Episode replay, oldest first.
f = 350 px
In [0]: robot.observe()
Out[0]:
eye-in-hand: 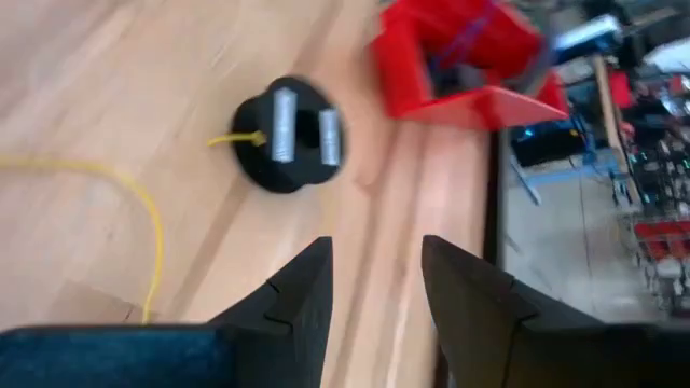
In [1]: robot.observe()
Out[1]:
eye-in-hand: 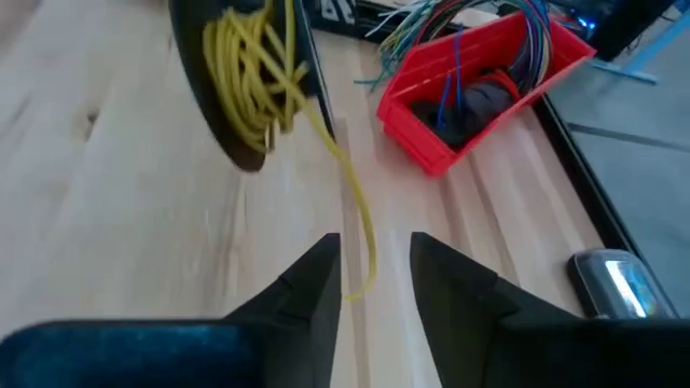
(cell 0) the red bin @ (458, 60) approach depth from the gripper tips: 12.7 inches.
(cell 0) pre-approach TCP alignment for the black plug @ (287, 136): Left by 1.7 inches, then up by 0.6 inches.
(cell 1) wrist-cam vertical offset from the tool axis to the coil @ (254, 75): Up by 2.0 inches.
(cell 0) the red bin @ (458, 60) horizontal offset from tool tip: Right by 4.7 inches.
